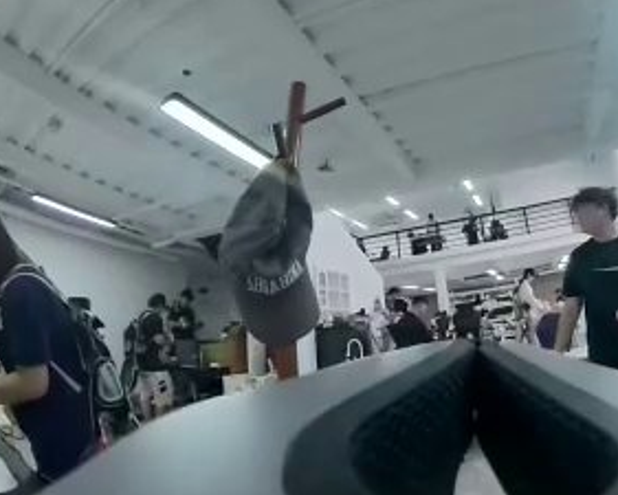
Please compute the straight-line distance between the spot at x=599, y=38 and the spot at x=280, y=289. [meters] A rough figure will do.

2.5

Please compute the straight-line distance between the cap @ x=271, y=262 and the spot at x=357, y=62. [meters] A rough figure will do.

2.0

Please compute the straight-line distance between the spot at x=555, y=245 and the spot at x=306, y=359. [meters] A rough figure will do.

3.3

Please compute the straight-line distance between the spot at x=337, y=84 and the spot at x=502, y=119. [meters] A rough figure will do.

1.5

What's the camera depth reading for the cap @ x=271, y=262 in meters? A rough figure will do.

0.5

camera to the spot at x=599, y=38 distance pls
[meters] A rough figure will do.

1.3

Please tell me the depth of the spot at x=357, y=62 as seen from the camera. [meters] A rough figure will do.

2.0

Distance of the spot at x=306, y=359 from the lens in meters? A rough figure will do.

3.8

